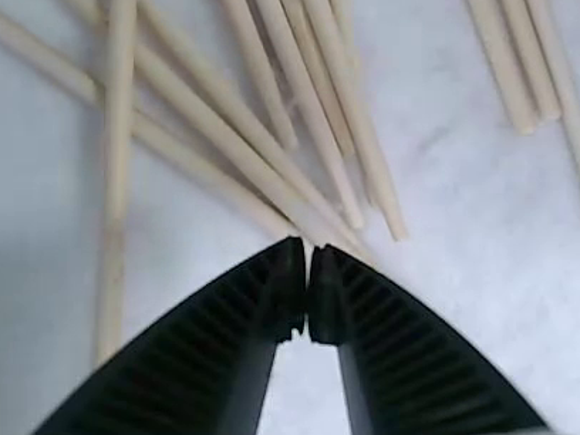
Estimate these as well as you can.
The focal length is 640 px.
**Distance from the point at (350, 340) to the wooden chopsticks near (304, 54)?**
Best guess: 87 millimetres.

**What's the distance to the wooden chopsticks near (304, 54) from the camera position?**
164 millimetres from the camera.

**Please identify which of the point at (225, 260) and the point at (350, 340) is nearest the camera.**
The closer one is the point at (350, 340).

**Let me know the depth of the point at (361, 152).**
About 165 millimetres.

**Can you estimate how far the point at (70, 313) is from the point at (361, 152)?**
That's roughly 82 millimetres.

**Estimate the real-world distance between the point at (225, 260) and the point at (184, 222).**
That's roughly 14 millimetres.

**At what distance from the camera does the point at (184, 222) appear?**
I'd estimate 165 millimetres.

**Estimate the distance from the camera to the point at (60, 331).**
It's 163 millimetres away.

